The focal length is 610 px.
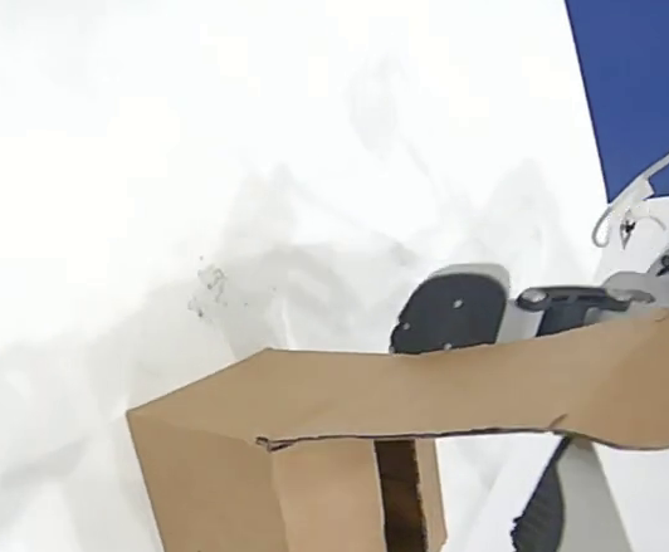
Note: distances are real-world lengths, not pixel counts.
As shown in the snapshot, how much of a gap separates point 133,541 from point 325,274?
0.157 metres

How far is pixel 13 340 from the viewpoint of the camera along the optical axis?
7.22 inches

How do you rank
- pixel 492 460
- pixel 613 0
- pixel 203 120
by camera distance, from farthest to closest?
pixel 613 0
pixel 492 460
pixel 203 120

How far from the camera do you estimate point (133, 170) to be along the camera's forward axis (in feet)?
0.741

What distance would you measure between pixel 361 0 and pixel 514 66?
17.0 centimetres

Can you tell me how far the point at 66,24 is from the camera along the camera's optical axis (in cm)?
20.9

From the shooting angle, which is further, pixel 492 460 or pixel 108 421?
pixel 492 460

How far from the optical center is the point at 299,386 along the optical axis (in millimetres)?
203

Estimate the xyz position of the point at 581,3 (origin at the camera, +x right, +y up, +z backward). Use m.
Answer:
(0.357, 0.392, -1.023)

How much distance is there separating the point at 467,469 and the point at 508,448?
0.066m

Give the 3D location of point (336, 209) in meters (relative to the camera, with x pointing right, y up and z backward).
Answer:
(0.000, 0.032, -0.315)

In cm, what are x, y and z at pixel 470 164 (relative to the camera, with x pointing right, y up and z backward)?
(8.5, 6.8, -41.9)

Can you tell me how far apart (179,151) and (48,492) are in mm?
137

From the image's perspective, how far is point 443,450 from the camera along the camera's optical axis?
1.291 ft

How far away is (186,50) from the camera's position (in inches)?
9.77

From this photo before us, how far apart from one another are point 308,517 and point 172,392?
0.268ft

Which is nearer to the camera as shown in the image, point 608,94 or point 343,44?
point 343,44

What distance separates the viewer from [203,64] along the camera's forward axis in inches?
10.03

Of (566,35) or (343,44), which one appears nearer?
(343,44)

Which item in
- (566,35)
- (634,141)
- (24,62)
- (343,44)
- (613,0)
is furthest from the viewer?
(634,141)

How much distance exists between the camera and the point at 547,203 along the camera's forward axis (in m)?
0.513

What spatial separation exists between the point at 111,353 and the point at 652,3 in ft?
3.301

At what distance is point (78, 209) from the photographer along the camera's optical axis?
0.207 meters
